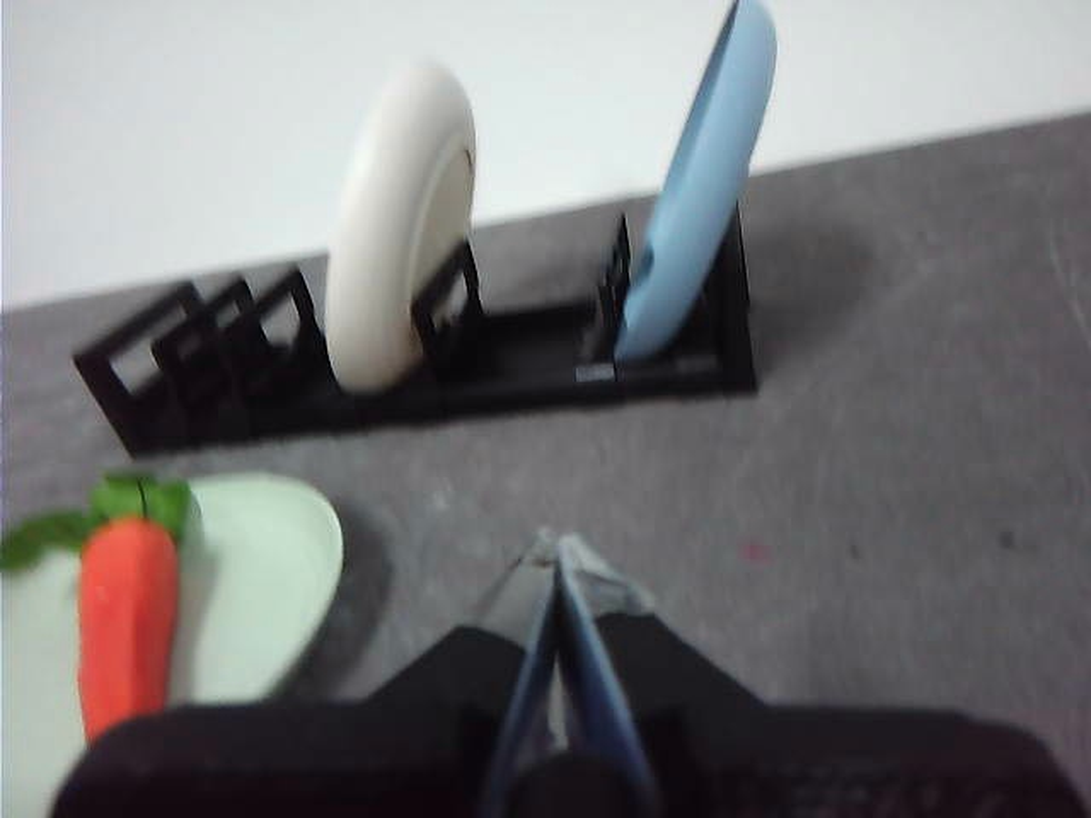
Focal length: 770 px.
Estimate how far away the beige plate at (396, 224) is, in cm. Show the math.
Physical size ≈ 17.8 cm
Edge pixels: (358, 391), (444, 69)
Size in pixels = √((444 - 358)² + (391 - 69)²) = 333 px
Distance from the camera = focal length · physical size / size in pixels = 770 · 17.8 / 333 = 41.2 cm
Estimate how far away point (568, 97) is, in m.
0.72
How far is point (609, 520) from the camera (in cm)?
34.3
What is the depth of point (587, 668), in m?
0.10
